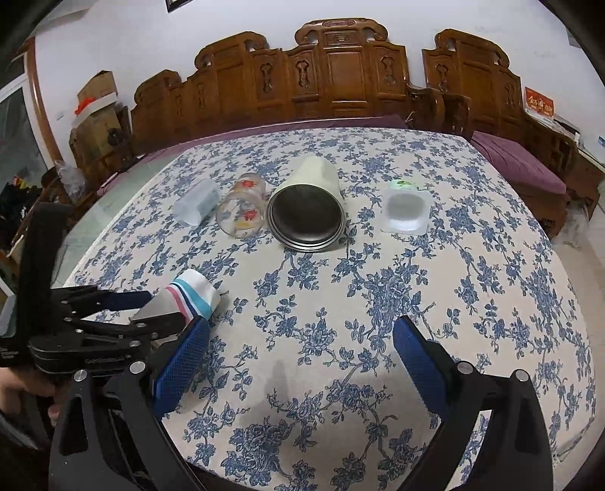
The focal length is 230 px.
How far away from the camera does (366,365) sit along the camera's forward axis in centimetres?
18.5

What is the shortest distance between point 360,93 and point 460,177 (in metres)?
1.004

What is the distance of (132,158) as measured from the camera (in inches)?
58.47

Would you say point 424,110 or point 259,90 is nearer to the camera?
point 424,110

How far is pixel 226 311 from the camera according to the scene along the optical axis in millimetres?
246

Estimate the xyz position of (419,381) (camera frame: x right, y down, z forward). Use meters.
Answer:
(0.051, 0.054, 0.079)

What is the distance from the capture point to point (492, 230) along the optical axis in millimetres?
266

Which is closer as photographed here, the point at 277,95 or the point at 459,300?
the point at 459,300

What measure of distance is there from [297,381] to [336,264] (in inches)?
5.50

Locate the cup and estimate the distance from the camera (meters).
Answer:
[189, 298], 0.203 meters

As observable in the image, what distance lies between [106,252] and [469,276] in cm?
65.5

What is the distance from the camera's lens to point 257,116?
1.255 m

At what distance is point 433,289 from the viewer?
22.5 cm

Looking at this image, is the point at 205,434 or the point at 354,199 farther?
the point at 354,199

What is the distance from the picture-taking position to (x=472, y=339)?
0.174 m

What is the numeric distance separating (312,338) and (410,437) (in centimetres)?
13.2

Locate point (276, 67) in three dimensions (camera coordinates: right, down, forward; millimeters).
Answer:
(-145, -1121, 1049)

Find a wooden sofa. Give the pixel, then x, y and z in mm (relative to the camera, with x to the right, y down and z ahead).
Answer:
(340, 79), at (224, -988, 1028)

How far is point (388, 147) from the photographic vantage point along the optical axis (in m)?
0.498
